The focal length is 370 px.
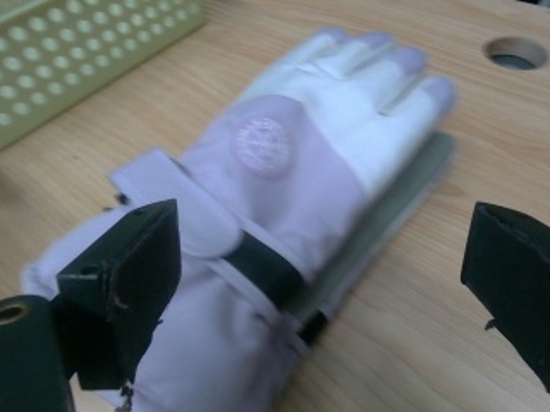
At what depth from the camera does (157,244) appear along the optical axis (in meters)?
0.083

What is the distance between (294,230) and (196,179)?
0.049 meters

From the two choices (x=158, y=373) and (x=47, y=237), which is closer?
(x=158, y=373)

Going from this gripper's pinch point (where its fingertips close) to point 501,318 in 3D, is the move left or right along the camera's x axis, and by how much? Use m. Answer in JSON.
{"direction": "right", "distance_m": 0.039}

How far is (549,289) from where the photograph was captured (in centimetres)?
6.8

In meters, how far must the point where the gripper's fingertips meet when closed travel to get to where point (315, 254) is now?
0.043

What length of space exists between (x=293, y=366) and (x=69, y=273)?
0.454 feet

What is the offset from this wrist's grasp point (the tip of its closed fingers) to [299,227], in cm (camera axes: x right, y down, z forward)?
(-0.1, 0.3, 4.4)

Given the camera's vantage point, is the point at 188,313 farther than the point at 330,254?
No

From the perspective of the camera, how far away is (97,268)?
65mm

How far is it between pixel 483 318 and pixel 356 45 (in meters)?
0.158

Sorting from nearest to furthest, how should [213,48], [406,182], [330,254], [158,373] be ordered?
[158,373]
[330,254]
[406,182]
[213,48]

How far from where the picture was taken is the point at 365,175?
6.62 inches

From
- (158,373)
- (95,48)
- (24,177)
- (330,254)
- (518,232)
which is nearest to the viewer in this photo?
(518,232)

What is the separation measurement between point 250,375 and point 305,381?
0.047m

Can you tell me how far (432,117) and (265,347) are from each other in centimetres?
13.7

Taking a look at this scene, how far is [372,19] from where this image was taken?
1.180 feet

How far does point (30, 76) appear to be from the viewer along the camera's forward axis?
28.2 cm

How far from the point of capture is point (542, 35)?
316 millimetres

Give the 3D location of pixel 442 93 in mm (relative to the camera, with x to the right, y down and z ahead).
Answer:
(88, -59, 193)

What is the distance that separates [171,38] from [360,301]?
11.92 inches

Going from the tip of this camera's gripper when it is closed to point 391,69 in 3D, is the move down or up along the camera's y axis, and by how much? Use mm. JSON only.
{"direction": "up", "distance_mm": 78}

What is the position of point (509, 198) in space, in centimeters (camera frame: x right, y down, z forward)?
(14.3, -0.5, 22.3)

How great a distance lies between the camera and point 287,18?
0.376 m

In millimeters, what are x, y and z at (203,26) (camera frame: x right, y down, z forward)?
(-72, -183, 381)

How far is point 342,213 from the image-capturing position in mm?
162

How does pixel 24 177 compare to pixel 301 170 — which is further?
pixel 24 177
